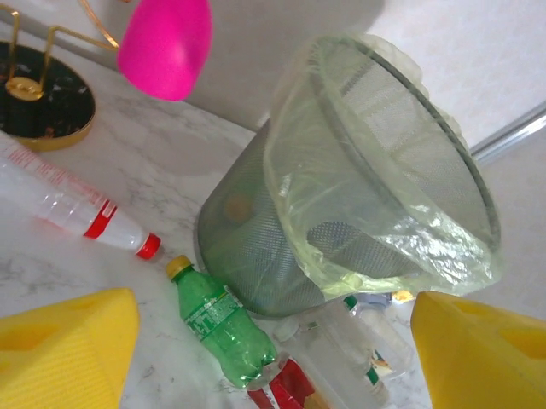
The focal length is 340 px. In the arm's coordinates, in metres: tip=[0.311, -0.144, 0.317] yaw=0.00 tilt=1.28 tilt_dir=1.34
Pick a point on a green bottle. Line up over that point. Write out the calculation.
Green bottle: pixel (217, 324)
Going straight down, the gripper lands: below the picture
Offset right in the picture ≈ 0.109 m
Offset up in the picture ≈ 0.087 m
Picture right, in the arm's axes = (cos(yaw), sin(yaw)) = (cos(0.00), sin(0.00)) = (1.000, 0.000)
Picture up, in the arm's axes = (-sin(yaw), cos(yaw)) = (0.000, 1.000)
Move = offset right · picture right + offset up · picture up = 0.109 · (1.000, 0.000) + 0.087 · (0.000, 1.000) = (0.109, 0.087) m
Goal = tip + move = (0.311, -0.144) + (0.109, 0.087) = (0.420, -0.057) m
Length of the move = √(0.109² + 0.087²) = 0.139 m
Lined up before moving (within 0.02 m)? 0.139 ≥ 0.02, so no
